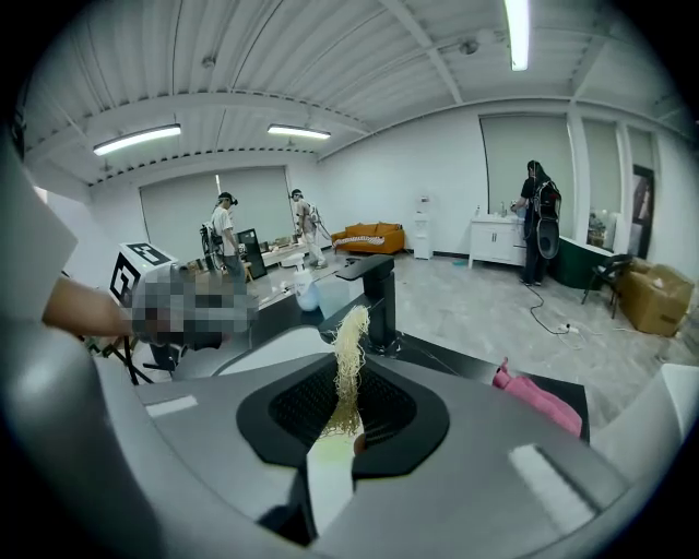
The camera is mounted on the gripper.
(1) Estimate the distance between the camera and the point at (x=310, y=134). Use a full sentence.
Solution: The point at (x=310, y=134) appears at a camera distance of 2.40 metres.
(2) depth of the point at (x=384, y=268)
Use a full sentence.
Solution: Relative to the camera, the point at (x=384, y=268) sits at a depth of 0.25 metres.
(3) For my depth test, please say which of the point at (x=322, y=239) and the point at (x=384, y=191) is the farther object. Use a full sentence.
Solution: Of the point at (x=322, y=239) and the point at (x=384, y=191), the one sitting further away is the point at (x=322, y=239).
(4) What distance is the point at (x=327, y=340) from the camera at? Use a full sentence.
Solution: The range from the camera to the point at (x=327, y=340) is 0.20 metres.
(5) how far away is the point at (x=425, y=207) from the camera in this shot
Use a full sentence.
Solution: In this image, the depth of the point at (x=425, y=207) is roughly 2.80 metres.
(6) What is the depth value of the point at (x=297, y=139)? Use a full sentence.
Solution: The picture puts the point at (x=297, y=139) at a depth of 3.16 metres.
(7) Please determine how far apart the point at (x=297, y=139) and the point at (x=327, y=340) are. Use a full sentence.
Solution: distance from the point at (x=297, y=139) to the point at (x=327, y=340) is roughly 4.56 metres
